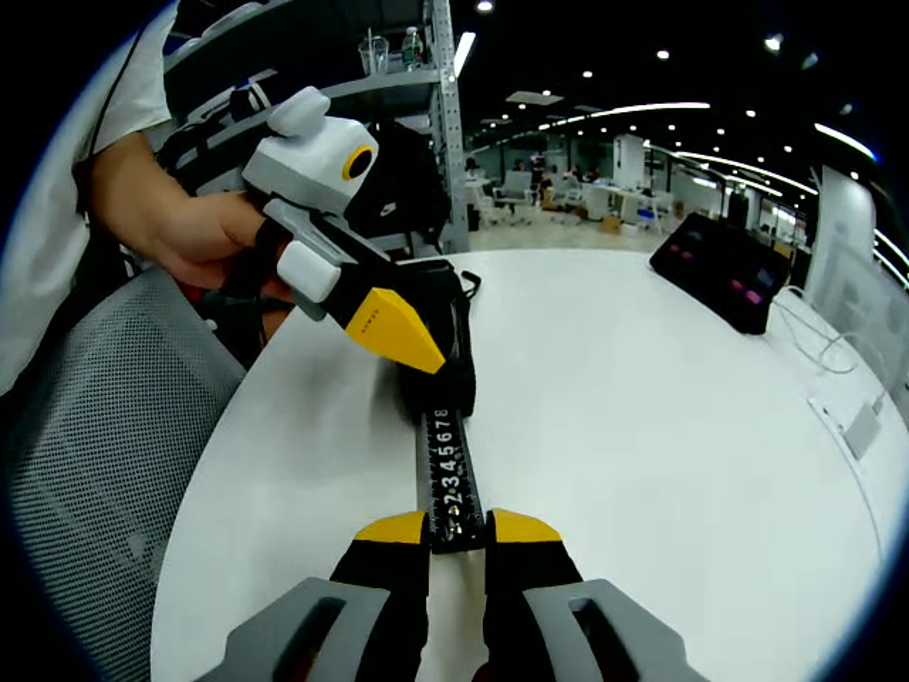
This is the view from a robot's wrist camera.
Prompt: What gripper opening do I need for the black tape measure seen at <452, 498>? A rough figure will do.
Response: I'd say 0.02 m.

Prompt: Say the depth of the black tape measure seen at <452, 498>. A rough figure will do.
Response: Looks like 0.12 m.

